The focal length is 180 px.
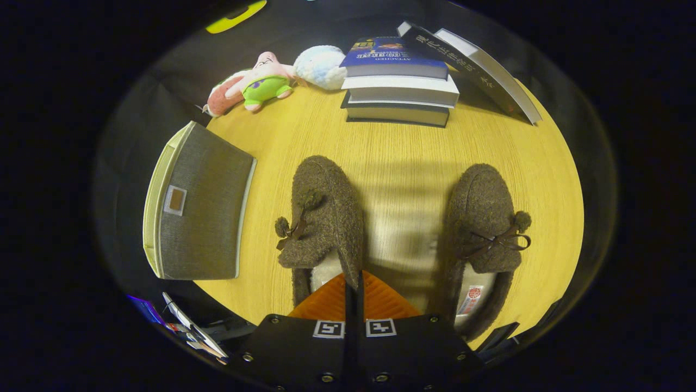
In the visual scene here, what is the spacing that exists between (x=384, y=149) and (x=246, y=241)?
0.297 m

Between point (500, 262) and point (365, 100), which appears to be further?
point (365, 100)

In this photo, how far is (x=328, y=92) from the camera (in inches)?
13.01

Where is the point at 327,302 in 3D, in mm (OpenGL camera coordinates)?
(-16, -70, -93)

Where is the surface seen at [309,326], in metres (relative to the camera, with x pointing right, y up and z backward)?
(-0.021, -0.067, -0.063)

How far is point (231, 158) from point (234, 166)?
0.019 m

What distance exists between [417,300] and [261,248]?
257 mm

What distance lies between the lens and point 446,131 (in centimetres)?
24.1

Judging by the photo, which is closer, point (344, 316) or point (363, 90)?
point (344, 316)

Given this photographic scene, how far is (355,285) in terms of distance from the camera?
0.115 m

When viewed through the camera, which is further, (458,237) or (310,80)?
(310,80)

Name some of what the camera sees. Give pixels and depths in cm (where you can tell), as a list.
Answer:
- leaning book (478,65)
- storage box (202,207): 19.6 cm
- wooden tabletop (402,147): 25.2 cm

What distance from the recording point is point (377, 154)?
0.848 feet

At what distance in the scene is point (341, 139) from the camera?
0.922 ft

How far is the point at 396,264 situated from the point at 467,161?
0.198 metres

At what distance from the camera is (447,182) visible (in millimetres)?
223

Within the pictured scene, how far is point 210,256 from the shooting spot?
206 millimetres

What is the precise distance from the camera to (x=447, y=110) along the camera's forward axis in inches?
8.09
